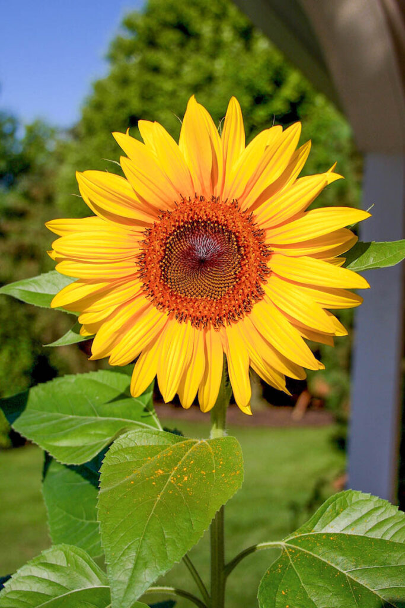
how long is the yellow petal located at [314, 225] actually, not in the image
Tell me briefly.
I'd guess 5.5cm.
Please check if the sunflower center disc located at [204, 262]'s width goes beyond 4cm.
yes
I need the width of the sunflower. Tell me briefly.
16.7cm or so.
Which is closer to where the photo was taken from, the yellow petal located at [314, 225] or the green leaf located at [73, 506]? Tell me briefly.
Closer: the yellow petal
